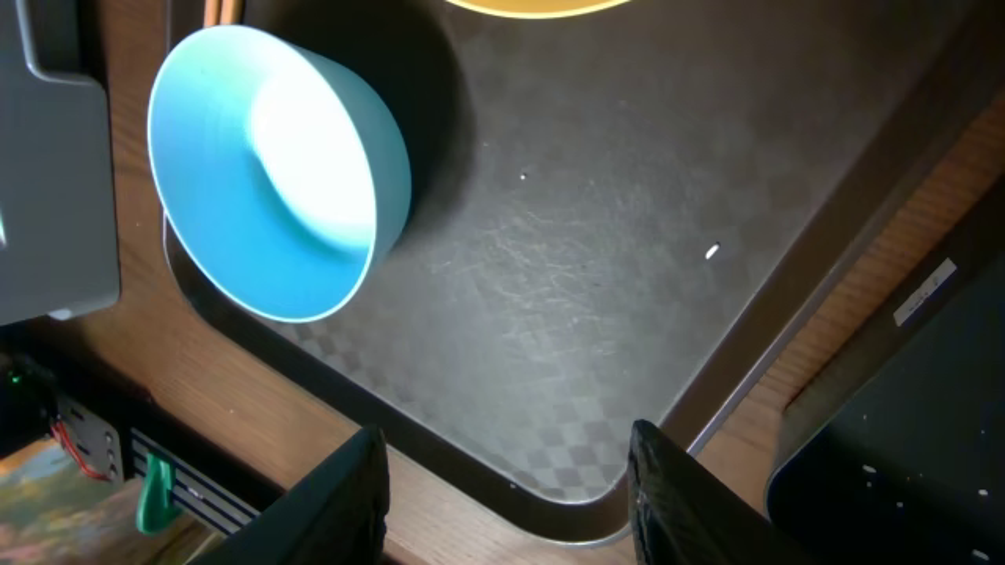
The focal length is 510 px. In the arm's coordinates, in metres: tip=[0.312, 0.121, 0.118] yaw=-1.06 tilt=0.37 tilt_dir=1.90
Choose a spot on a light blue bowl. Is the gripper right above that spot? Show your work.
Light blue bowl: at (277, 146)
Where the gripper would land: (614, 261)
Gap right in the image ≈ -0.170 m
Gap up in the image ≈ 0.039 m
Image right, in the arm's axes = (cos(yaw), sin(yaw)) = (cos(-1.06), sin(-1.06)) = (0.489, -0.872)
Image up, in the arm's axes = (-sin(yaw), cos(yaw)) = (0.872, 0.489)
Move = gap right × image right + gap up × image up = -0.170 × (0.489, -0.872) + 0.039 × (0.872, 0.489) = (-0.049, 0.167) m
Goal = tip + move = (0.312, 0.121) + (-0.049, 0.167) = (0.263, 0.288) m
Length of the move = √((-0.049)² + 0.167²) = 0.174 m
Lined up (within 0.02 m)? 0.174 ≥ 0.02, so no
